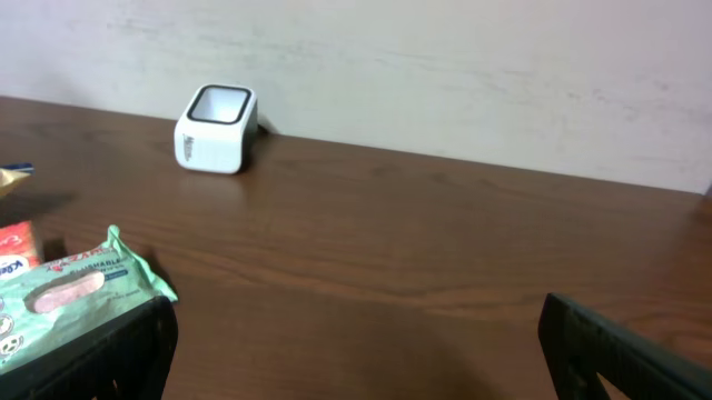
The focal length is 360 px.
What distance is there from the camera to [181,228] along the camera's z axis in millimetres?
379

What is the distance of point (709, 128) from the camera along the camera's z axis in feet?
1.820

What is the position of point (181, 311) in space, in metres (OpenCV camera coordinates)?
(-0.138, 0.092, 0.290)

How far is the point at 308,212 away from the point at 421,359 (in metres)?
0.213

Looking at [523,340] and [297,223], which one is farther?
[297,223]

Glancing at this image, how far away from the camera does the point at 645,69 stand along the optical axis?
1.708ft

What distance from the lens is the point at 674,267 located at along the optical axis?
0.417 meters

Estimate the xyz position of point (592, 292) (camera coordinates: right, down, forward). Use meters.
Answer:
(0.243, 0.096, 0.364)

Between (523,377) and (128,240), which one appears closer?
(523,377)

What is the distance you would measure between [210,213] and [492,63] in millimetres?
445

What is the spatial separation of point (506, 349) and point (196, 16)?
0.590 m

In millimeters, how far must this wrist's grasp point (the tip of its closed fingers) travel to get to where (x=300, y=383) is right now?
185

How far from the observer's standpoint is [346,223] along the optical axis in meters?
0.419

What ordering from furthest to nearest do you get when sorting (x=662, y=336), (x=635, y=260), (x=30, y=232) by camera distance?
1. (x=635, y=260)
2. (x=662, y=336)
3. (x=30, y=232)

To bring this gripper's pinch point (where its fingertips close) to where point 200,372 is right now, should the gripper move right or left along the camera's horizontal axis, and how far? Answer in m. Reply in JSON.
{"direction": "left", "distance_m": 0.105}

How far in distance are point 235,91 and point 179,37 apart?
146mm

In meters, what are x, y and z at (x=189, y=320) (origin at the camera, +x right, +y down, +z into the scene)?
(-0.129, 0.097, 0.284)

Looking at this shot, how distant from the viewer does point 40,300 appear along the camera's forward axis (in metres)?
0.240

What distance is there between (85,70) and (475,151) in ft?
2.185

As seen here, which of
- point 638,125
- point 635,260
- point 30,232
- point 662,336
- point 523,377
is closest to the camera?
point 523,377

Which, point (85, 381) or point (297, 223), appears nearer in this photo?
point (85, 381)

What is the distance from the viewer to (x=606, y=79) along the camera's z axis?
1.742 ft

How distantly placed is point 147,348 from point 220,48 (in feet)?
1.867

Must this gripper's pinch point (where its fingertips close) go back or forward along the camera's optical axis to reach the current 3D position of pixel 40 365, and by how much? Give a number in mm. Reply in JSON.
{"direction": "back", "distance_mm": 32}

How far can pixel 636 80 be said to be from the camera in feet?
1.735

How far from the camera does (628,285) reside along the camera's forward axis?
0.380 m

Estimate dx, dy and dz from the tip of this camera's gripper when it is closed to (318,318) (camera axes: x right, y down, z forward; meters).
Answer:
(-0.028, 0.065, 0.206)
